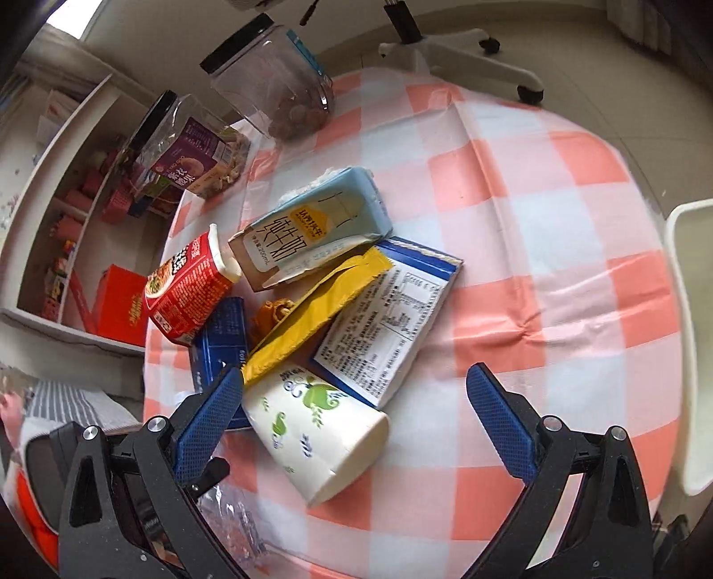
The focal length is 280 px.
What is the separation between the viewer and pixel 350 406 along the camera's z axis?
133 mm

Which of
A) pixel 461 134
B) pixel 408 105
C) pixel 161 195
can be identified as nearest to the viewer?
pixel 461 134

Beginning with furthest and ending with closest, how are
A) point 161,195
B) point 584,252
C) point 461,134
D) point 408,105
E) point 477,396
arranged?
point 161,195
point 408,105
point 461,134
point 584,252
point 477,396

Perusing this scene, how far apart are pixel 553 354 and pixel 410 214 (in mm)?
136

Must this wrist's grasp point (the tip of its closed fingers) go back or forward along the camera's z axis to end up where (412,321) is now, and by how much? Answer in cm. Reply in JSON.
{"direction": "forward", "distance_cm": 2.0}

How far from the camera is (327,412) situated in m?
0.131

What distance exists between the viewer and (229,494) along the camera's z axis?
0.199m

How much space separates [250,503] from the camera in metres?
0.186

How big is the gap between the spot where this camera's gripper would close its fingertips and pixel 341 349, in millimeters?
38

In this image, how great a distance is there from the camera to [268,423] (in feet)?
0.461

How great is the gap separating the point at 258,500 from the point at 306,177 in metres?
0.316

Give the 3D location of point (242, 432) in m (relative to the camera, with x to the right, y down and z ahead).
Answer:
(-0.104, 0.129, 0.212)

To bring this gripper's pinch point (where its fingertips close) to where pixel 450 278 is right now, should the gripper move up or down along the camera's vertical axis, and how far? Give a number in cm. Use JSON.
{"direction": "up", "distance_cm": 4.4}

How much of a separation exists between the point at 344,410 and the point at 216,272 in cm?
11.7

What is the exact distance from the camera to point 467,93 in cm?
20.0

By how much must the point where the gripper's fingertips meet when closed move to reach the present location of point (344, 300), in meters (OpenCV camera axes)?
(-0.007, -0.032, 0.015)

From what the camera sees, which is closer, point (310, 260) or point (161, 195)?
point (310, 260)

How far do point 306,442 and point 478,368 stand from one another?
0.093m

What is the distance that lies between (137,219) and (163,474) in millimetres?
1576

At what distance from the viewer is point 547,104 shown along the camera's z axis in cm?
40.6

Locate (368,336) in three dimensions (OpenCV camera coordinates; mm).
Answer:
(7, 26, 159)

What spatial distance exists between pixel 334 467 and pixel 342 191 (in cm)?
15.9

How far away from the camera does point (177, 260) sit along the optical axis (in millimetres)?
183

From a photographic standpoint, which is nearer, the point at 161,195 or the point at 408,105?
the point at 408,105

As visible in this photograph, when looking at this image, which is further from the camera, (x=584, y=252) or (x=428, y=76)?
(x=428, y=76)

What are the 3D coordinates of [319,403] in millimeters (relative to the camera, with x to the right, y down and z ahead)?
(-19, 59, 136)

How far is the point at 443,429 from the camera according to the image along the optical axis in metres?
0.142
